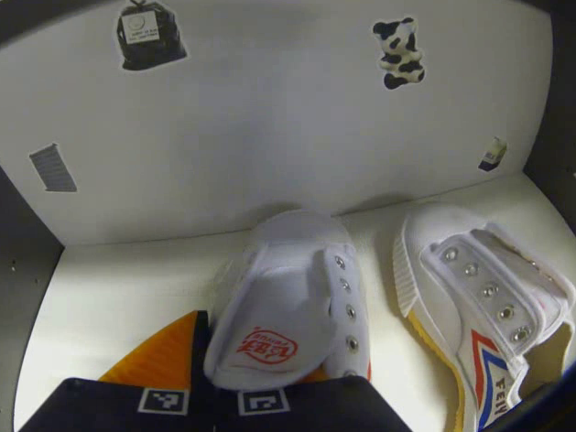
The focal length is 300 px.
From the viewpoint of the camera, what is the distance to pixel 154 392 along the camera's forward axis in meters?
0.068

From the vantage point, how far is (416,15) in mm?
118

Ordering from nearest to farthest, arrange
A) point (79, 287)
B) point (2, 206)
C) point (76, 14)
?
1. point (76, 14)
2. point (2, 206)
3. point (79, 287)

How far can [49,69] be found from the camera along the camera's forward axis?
9.7 centimetres

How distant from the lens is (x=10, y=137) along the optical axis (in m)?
0.119

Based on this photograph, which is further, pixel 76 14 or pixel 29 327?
pixel 29 327

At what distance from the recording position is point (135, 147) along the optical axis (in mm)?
153

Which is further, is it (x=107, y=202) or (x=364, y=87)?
(x=107, y=202)

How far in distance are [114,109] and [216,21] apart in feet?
0.261

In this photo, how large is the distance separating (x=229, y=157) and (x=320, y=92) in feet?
0.235

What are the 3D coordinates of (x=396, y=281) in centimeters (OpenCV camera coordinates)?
(7.3, 5.0, 18.1)

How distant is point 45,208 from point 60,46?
14.9 centimetres

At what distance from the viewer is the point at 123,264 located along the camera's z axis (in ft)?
0.663

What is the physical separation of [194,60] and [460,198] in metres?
0.250

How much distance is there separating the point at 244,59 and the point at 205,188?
0.100 metres

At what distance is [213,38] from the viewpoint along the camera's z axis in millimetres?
114

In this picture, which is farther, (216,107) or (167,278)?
(167,278)

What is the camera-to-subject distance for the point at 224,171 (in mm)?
181

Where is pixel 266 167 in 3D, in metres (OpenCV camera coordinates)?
(-0.014, -0.035, 0.186)

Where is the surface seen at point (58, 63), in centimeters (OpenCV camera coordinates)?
(-11.7, -8.9, 9.7)

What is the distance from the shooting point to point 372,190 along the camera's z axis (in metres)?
0.223

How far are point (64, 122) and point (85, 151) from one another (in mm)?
27

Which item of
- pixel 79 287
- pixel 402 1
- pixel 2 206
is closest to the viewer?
pixel 402 1
